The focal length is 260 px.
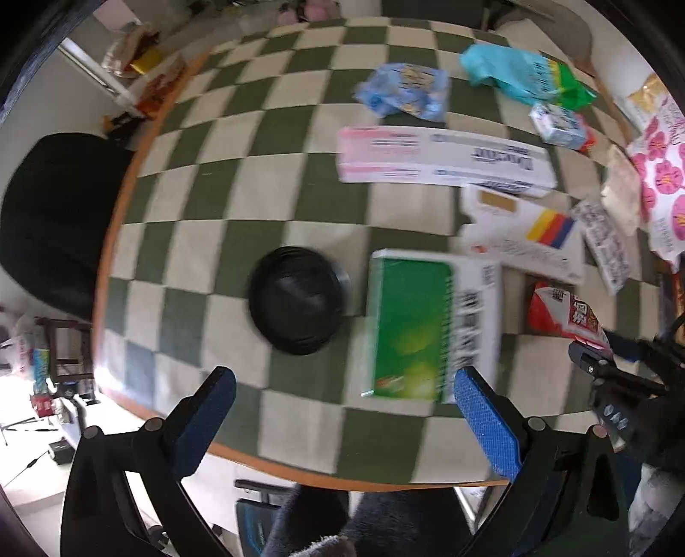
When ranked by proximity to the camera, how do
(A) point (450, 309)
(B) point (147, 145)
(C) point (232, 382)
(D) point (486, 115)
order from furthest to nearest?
(B) point (147, 145) → (D) point (486, 115) → (A) point (450, 309) → (C) point (232, 382)

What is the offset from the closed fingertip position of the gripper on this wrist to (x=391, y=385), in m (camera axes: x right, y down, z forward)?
(0.026, 0.015, 0.002)

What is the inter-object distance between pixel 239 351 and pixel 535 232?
298mm

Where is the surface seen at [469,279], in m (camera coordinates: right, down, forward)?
(0.068, -0.007, 0.133)

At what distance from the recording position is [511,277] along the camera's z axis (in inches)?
7.71

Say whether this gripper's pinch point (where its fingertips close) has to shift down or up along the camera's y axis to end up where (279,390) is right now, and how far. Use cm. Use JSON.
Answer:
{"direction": "down", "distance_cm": 5.2}

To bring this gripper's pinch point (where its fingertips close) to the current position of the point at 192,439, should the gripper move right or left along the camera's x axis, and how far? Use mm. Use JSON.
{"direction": "left", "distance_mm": 50}

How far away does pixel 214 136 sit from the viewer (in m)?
0.264

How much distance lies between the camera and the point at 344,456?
0.651ft

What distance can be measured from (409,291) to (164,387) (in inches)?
10.97

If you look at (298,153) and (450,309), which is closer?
(450,309)

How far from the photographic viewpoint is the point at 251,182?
0.798 feet

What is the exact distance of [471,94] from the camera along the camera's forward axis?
0.729 ft

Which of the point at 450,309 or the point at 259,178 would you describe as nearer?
the point at 450,309

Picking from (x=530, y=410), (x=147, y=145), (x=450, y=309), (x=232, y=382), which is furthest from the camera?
(x=147, y=145)

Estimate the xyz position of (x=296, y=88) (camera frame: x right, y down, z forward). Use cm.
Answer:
(-6.1, -25.6, 25.5)

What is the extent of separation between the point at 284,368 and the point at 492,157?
26.2 centimetres

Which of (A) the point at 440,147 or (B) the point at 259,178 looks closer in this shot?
(A) the point at 440,147

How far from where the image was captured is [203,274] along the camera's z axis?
0.238 m

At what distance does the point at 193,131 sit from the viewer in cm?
27.3

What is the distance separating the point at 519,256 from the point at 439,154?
0.115 metres

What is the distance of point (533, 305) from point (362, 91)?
266 mm

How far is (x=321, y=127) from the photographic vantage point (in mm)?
240

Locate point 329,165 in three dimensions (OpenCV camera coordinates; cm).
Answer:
(-1.5, -12.2, 23.2)

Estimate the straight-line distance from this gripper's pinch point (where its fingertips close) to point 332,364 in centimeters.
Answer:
8.4

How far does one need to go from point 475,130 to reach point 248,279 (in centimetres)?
27.9

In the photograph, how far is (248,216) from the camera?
23.8 cm
